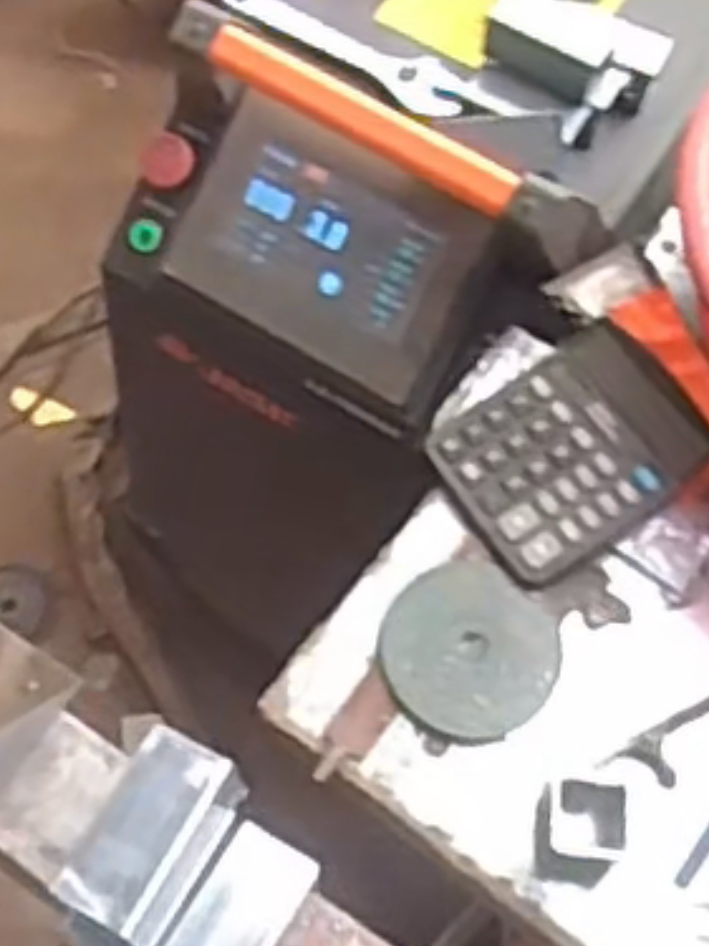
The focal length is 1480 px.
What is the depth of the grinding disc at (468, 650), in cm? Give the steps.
Edges: (468, 554), (468, 746)
Real size ~ 10.9 cm
Size in pixels = 746 - 554 = 192 px
Distance = focal length * real size / size in pixels = 1480 * 10.9 / 192 = 84.0 cm
